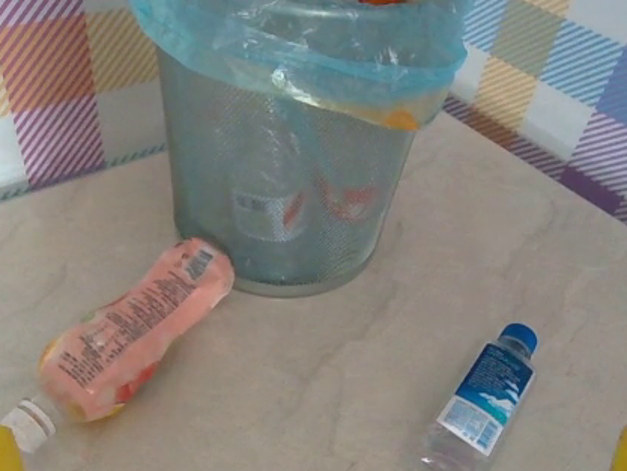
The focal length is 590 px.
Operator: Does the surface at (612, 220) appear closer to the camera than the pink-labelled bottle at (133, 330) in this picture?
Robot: nope
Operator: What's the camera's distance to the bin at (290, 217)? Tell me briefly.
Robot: The camera sees the bin at (290, 217) at a depth of 49.2 cm.
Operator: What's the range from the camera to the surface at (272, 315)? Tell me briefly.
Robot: The depth of the surface at (272, 315) is 53.5 cm.
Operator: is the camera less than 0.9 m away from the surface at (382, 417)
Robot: yep
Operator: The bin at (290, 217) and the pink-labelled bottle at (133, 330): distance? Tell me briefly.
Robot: The distance of the bin at (290, 217) from the pink-labelled bottle at (133, 330) is about 15.4 cm.
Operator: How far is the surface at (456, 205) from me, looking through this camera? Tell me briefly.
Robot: The distance from the camera to the surface at (456, 205) is 69.6 cm.
